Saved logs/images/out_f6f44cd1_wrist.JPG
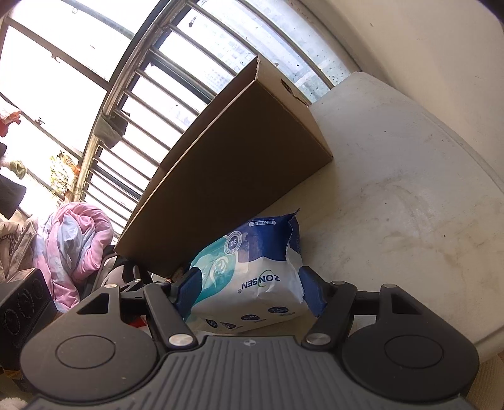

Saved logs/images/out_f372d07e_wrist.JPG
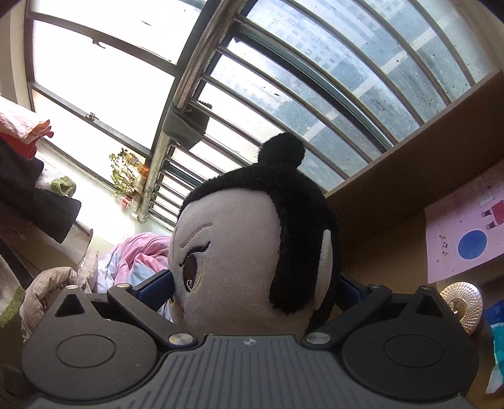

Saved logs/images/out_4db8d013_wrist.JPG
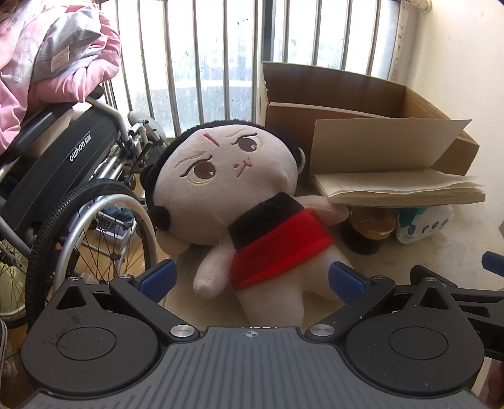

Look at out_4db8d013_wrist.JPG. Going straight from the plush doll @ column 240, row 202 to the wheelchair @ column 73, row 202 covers 302 mm.
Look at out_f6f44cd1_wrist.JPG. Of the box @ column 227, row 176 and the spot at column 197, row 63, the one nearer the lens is the box @ column 227, row 176.
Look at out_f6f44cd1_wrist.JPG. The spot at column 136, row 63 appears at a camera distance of 692 mm.
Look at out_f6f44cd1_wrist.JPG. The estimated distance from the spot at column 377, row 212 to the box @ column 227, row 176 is 151 mm.
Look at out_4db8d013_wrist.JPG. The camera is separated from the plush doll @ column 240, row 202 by 156 mm.
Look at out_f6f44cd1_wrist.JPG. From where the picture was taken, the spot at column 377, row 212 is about 153 mm away.
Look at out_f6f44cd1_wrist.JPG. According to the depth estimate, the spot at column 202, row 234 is 304 mm from the camera.
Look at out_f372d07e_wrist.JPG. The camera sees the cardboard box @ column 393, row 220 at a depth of 275 mm.
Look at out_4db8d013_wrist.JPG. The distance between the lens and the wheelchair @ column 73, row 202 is 283 mm.
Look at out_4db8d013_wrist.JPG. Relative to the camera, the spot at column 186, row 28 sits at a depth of 645 mm.
